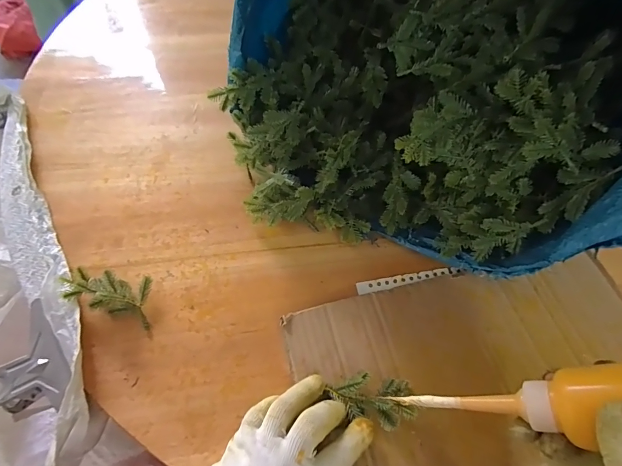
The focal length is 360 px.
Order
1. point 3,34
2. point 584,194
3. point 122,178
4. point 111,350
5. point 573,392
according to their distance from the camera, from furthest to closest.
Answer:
point 3,34 > point 122,178 > point 111,350 > point 584,194 > point 573,392

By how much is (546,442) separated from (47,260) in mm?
440

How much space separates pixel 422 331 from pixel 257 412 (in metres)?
0.162

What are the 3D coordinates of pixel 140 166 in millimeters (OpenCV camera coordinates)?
(-205, -80, 434)

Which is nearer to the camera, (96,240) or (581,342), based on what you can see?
(581,342)

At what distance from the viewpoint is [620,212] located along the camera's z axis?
258mm

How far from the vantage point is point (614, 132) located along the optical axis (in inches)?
11.30

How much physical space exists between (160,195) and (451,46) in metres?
0.337

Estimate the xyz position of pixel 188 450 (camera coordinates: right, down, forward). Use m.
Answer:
(-0.096, 0.171, 0.284)

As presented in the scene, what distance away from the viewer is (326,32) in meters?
0.411

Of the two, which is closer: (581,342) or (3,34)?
(581,342)

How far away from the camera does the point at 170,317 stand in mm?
340

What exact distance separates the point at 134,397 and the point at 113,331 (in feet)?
0.209

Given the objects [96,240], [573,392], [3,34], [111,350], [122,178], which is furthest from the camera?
[3,34]

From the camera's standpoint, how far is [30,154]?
17.08 inches

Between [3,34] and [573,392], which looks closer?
[573,392]

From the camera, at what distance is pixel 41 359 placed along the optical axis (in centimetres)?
31.2

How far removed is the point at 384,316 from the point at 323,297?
60 mm

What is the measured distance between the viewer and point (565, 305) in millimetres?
350

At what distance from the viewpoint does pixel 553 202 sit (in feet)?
1.010

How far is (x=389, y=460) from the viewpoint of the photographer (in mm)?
281

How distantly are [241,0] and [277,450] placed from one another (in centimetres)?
35.9

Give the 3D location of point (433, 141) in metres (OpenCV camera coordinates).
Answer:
(0.102, -0.076, 0.302)
